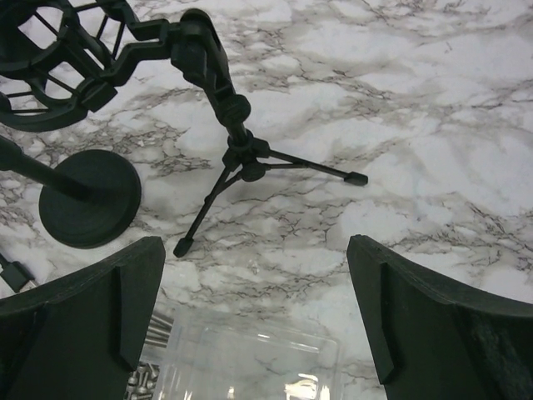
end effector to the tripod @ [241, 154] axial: 13 centimeters
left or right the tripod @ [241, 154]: left
